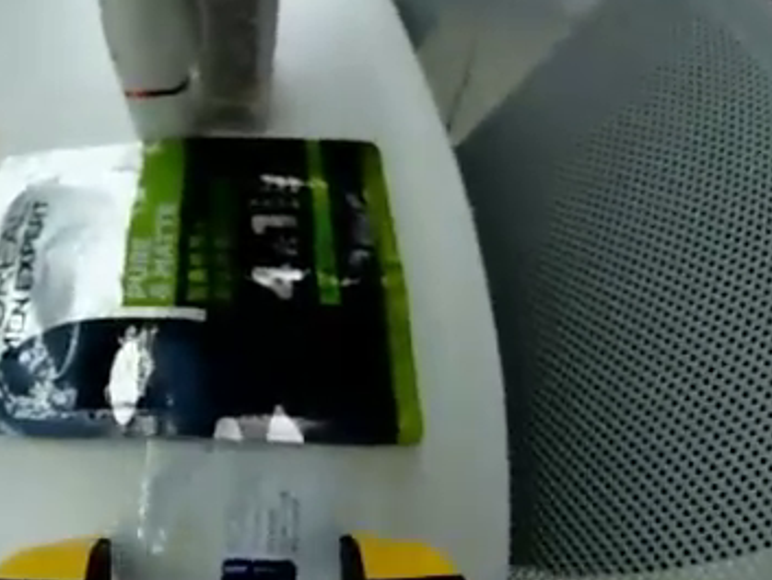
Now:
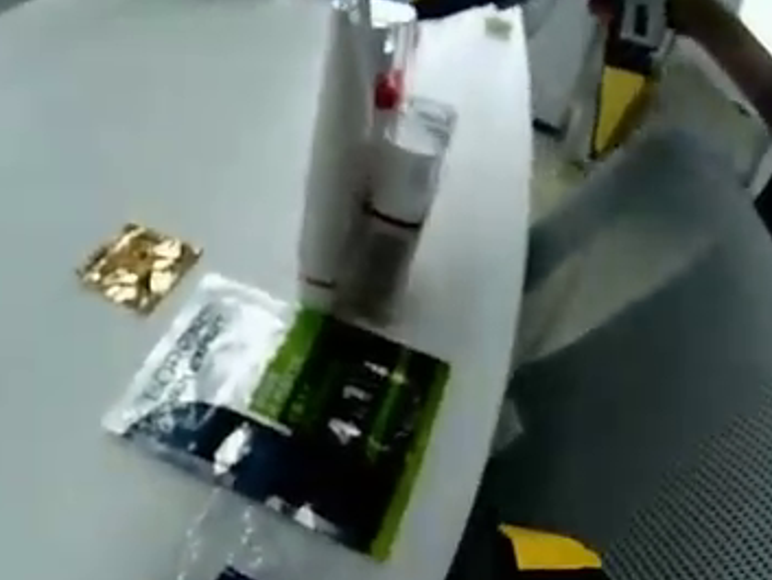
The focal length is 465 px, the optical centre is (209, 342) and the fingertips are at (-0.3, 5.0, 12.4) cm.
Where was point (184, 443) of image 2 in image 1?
[56, 399]
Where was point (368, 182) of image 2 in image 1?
out of view
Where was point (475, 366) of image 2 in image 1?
[405, 131]
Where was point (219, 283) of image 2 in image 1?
[24, 163]
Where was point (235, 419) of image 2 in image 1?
[112, 329]
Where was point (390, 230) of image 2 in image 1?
out of view
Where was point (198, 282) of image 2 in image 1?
out of view
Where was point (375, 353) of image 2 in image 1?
[272, 163]
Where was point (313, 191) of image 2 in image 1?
out of view
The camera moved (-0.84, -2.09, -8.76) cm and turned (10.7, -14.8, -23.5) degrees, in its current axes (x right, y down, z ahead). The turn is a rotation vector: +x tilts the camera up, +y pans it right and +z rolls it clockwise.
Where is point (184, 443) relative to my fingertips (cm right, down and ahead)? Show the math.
Same point in image 1: (56, 399)
Lens distortion: too large to triangulate
Depth by eye ≈ 23.2 cm
Right of the camera = (x - centre x) * depth / focal length = (184 - 209) * 23.2 / 465 = -1.2 cm
Down from the camera = (y - centre y) * depth / focal length = (443 - 342) * 23.2 / 465 = 5.0 cm
Offset = (right, down, depth) - fingertips = (-1.2, 5.0, 23.2) - (-0.3, 5.0, 12.4) = (-0.9, 0.0, 10.8) cm
Between the fingers? no
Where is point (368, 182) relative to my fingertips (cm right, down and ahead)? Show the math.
Same point in image 1: out of view, so can't triangulate
Depth by eye ≈ 19.0 cm
Right of the camera ≈ 7.1 cm
Down from the camera ≈ -7.1 cm
Offset = (right, down, depth) - fingertips = (7.1, -7.1, 19.0) - (-0.3, 5.0, 12.4) = (7.4, -12.1, 6.6) cm
Between the fingers? no
